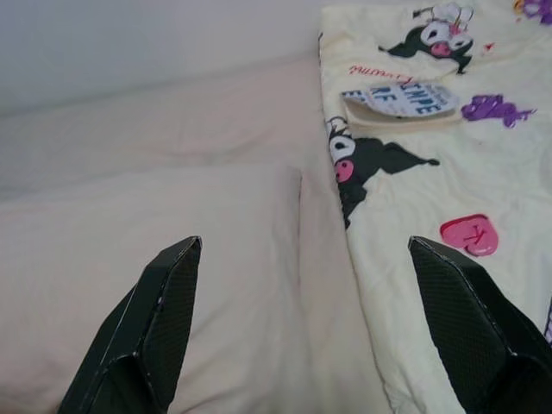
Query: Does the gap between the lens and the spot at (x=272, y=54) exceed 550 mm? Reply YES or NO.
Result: YES
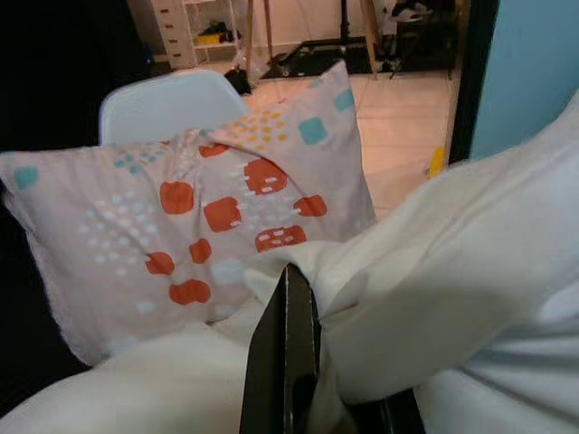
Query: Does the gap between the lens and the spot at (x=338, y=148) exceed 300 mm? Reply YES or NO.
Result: YES
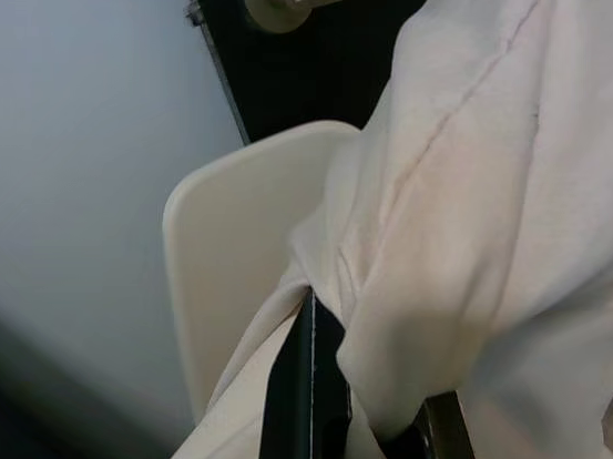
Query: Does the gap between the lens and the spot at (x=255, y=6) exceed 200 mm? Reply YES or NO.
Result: YES
